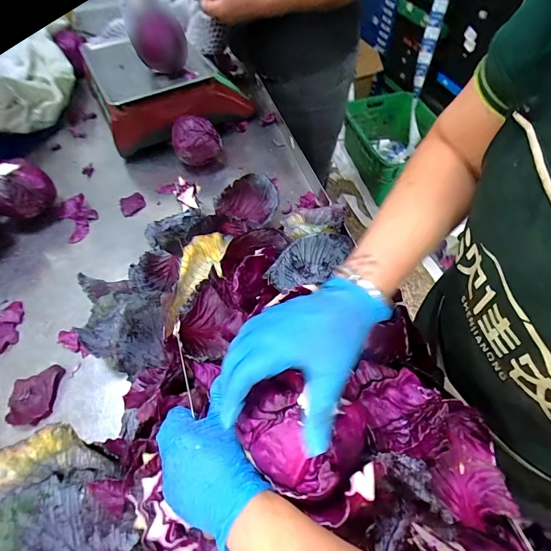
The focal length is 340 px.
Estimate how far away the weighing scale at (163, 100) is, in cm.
81.3
